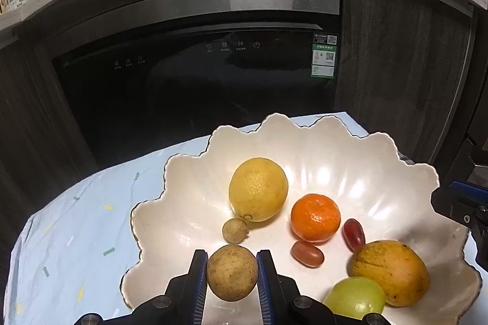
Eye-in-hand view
From the camera's view, is the claim 'the green fruit located at (x=355, y=296) is not right of the small round tan-brown fruit located at (x=231, y=269)' mistaken?
Answer: Yes
If the green fruit located at (x=355, y=296) is going to bump into the lemon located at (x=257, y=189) by moving sideways, it has to move which way in the picture, left or right?
Answer: Left
Turn the image upside down: which of the green fruit located at (x=355, y=296) or the lemon would now appear higher?
Answer: The green fruit
Hit the white scalloped bowl located at (x=373, y=188) from its right side, as seen in the image: would it move toward the picture's middle?
Answer: Yes
